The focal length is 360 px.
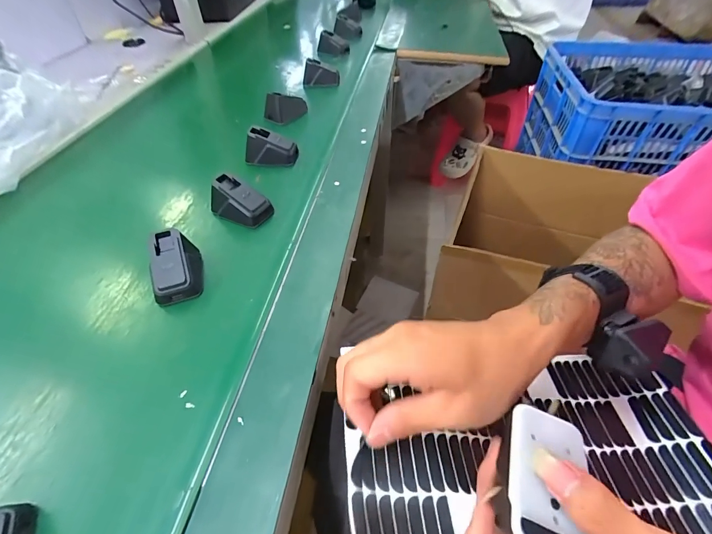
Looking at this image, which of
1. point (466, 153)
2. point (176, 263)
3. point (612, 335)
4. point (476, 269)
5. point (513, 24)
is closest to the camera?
point (612, 335)

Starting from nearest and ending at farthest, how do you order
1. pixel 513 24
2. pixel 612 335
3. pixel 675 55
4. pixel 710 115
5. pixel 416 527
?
pixel 416 527, pixel 612 335, pixel 710 115, pixel 675 55, pixel 513 24

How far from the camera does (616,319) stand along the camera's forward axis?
28.2cm

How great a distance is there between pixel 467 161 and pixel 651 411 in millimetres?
1269

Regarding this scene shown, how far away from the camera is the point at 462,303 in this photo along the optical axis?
0.622 meters

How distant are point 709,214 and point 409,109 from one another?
0.712 meters

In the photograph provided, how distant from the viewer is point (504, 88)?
1176mm

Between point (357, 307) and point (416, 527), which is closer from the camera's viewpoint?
point (416, 527)

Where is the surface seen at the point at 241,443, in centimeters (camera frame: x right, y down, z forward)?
(-7.9, 12.3, 25.2)

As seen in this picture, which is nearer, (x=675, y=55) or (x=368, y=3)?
(x=675, y=55)

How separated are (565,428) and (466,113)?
123.9cm

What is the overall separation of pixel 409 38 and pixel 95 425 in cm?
103.3

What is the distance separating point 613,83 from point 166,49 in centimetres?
109.9

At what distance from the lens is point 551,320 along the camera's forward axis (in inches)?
9.84

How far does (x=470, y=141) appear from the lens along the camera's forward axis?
4.720ft

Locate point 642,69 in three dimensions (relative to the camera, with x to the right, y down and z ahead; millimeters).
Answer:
(702, -486, 889)

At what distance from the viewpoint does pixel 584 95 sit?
0.689 m

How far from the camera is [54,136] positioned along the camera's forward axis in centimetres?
52.7

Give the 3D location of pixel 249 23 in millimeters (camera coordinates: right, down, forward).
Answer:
(-342, -785, 1166)

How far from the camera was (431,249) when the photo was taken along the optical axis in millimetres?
1338

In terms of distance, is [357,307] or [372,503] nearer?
[372,503]

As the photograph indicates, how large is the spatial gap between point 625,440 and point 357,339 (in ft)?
2.686

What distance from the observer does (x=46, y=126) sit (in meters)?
0.513
